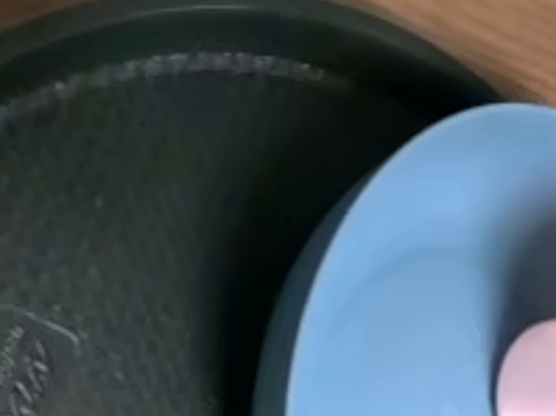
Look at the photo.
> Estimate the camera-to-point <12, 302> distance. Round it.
~24 cm.
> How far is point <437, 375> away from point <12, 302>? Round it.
~15 cm.
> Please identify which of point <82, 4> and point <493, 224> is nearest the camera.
Point <82, 4>.
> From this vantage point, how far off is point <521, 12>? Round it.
~37 cm.
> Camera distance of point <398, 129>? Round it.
~32 cm.
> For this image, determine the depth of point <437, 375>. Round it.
~31 cm.
